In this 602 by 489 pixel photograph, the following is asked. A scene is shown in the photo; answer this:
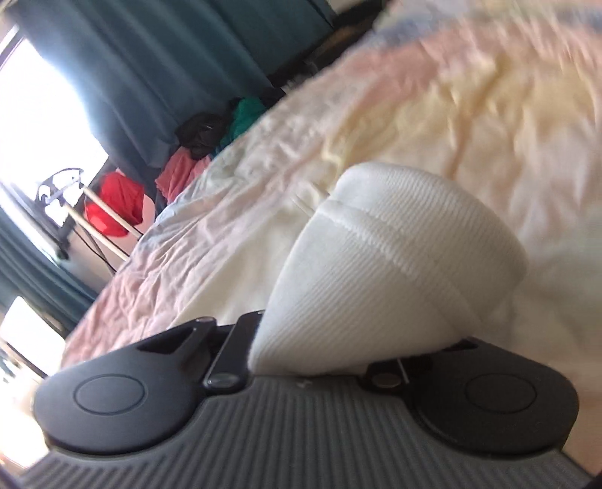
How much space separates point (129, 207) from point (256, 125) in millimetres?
905

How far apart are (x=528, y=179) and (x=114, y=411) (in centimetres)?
24.4

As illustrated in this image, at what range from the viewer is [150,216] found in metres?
1.283

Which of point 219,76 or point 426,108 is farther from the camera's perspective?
point 219,76

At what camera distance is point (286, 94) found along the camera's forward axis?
1.212m

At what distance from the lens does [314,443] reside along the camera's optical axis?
39 millimetres

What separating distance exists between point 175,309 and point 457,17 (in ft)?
2.613

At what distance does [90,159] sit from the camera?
1.280m

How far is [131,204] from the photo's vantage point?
3.666 ft

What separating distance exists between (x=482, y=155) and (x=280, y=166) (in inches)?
11.18

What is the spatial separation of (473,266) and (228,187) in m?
0.446

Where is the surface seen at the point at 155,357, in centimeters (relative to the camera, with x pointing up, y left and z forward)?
(-3.3, 4.0, 6.0)

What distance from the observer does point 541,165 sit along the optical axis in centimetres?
14.9

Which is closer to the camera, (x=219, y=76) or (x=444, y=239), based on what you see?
(x=444, y=239)

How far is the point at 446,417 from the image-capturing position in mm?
41

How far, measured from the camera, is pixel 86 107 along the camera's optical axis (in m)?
1.051

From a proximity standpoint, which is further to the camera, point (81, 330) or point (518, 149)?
point (81, 330)

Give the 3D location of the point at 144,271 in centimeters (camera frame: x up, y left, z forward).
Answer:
(-7.0, 30.0, 45.0)

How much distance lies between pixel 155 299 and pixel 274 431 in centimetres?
39.6

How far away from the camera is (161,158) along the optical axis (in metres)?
1.329

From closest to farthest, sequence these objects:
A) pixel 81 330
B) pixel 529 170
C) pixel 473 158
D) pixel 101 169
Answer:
pixel 529 170 < pixel 473 158 < pixel 81 330 < pixel 101 169

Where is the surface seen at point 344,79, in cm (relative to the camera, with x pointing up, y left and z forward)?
(30.4, -7.3, 49.2)

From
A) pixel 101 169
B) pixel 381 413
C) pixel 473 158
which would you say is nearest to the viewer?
pixel 381 413
